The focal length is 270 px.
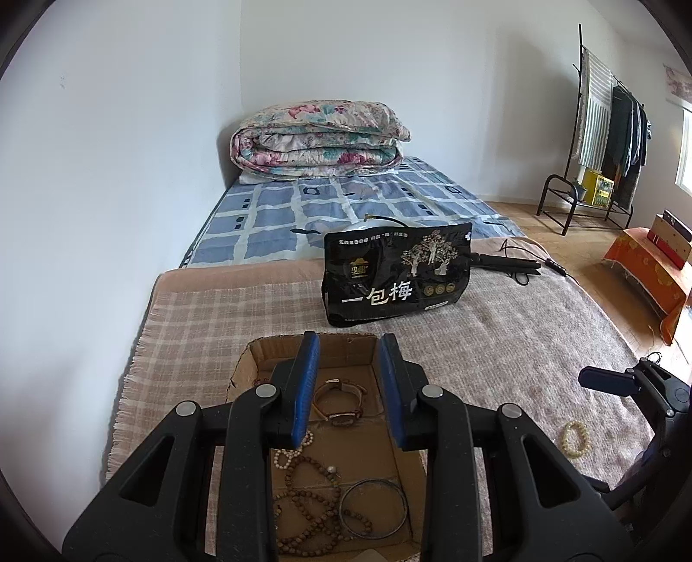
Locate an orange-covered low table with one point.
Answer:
(649, 264)

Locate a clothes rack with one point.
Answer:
(606,130)

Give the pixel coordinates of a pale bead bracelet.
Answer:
[575, 437]

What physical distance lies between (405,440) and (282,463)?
9.59 inches

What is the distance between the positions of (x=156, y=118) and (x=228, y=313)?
1.512 feet

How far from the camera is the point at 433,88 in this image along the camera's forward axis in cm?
128.3

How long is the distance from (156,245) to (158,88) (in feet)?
1.183

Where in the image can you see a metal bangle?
(374, 508)

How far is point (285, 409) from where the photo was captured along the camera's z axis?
2.88 inches

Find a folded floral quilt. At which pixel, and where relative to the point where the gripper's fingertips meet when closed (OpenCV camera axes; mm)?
(318, 141), offset (-114, -561, 841)

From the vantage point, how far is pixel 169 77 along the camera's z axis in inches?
15.79

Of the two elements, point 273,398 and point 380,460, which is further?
point 380,460

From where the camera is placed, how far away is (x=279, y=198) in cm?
86.8

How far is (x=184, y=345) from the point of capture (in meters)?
0.351

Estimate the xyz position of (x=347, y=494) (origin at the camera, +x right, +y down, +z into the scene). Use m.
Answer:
(0.000, 0.223, 0.200)

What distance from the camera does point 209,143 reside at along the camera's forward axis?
762mm

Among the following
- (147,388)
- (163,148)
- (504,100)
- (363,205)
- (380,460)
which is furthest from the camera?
(504,100)

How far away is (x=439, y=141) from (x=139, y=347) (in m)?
1.790

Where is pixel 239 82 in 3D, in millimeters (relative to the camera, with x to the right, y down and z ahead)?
(-581, -1031, 1085)

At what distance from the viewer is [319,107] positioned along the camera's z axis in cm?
89.9

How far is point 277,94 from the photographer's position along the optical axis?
1.186 metres

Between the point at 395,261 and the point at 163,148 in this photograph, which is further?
the point at 163,148
